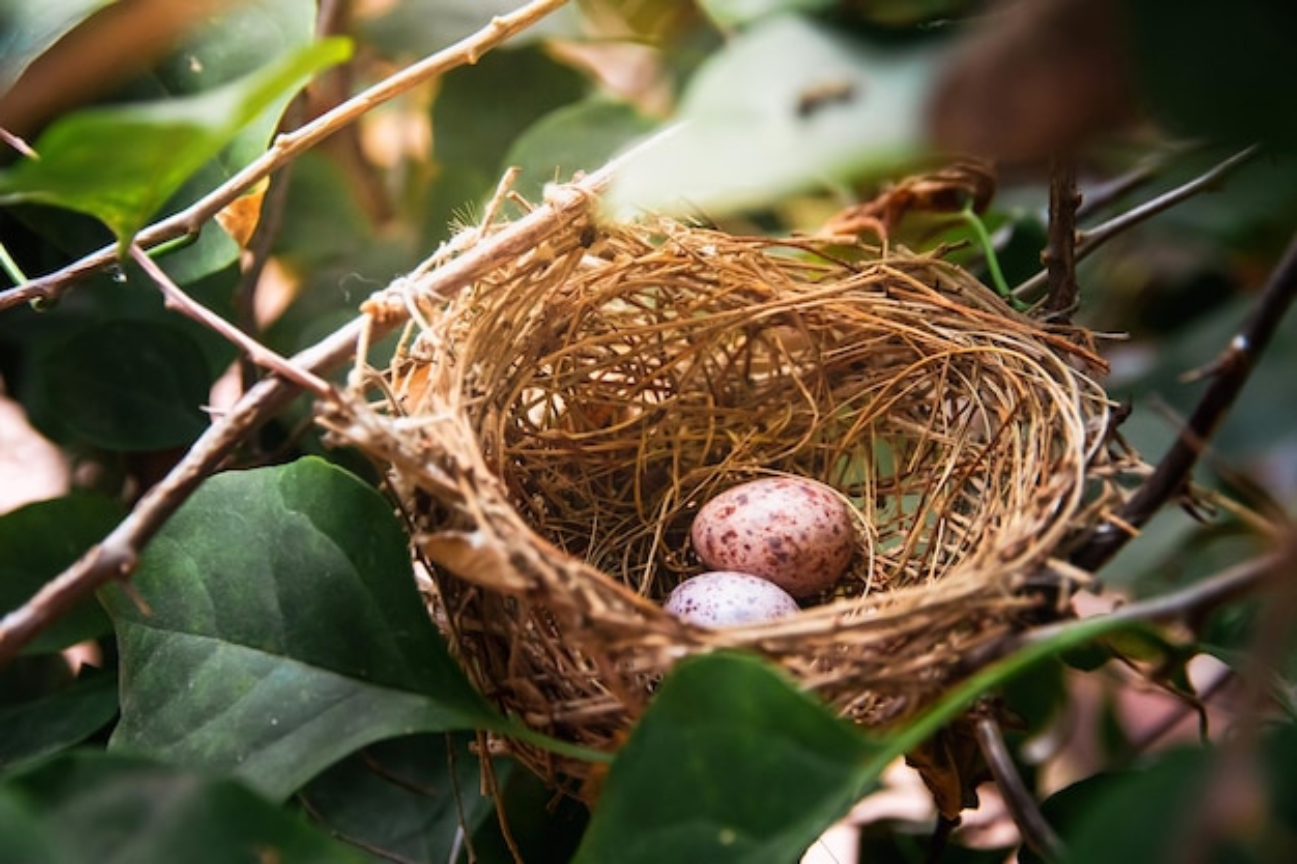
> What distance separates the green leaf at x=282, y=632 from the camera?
About 7.5 inches.
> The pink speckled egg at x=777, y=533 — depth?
About 9.1 inches.
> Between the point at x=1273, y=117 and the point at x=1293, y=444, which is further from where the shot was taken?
The point at x=1293, y=444.
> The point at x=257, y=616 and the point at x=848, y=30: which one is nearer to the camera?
The point at x=848, y=30.
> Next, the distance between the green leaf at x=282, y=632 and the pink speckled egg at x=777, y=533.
About 2.8 inches.
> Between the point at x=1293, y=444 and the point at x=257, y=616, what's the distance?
About 4.5 inches.
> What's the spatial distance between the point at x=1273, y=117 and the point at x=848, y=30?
About 1.5 inches.
